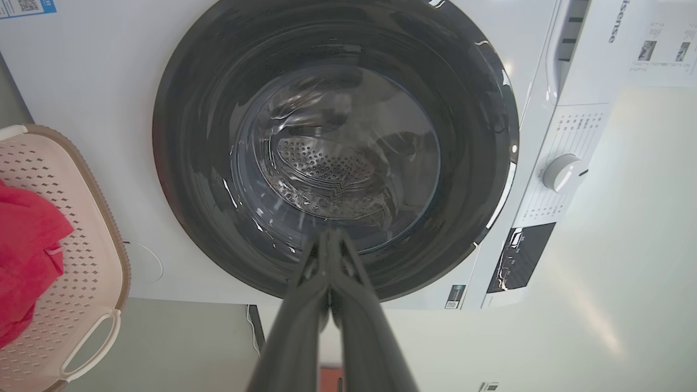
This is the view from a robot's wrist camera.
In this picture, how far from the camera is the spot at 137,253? The distance from the camera to the spot at 137,253 is 54.6 cm.
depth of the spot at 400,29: From the viewpoint of this photo, the spot at 400,29 is 32.7 cm away.
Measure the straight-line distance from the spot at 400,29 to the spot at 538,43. As the crow flies, the spot at 400,29 to the spot at 538,43 is 16.9 cm.
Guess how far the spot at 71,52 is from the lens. The photo places the spot at 71,52 at a depth of 36.2 cm.
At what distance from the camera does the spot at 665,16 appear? The camera is separated from the spot at 665,16 by 35.0 cm.
